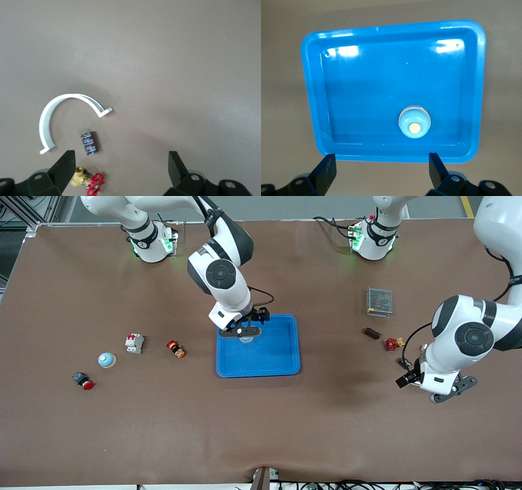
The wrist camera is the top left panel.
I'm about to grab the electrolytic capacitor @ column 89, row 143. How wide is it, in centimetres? 2.9
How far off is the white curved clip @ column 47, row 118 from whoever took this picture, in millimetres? 375
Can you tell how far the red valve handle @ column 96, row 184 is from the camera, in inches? 13.2
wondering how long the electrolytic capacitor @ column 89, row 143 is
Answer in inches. 1.9
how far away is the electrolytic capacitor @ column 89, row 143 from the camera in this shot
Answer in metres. 0.346
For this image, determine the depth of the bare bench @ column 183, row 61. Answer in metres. 0.328
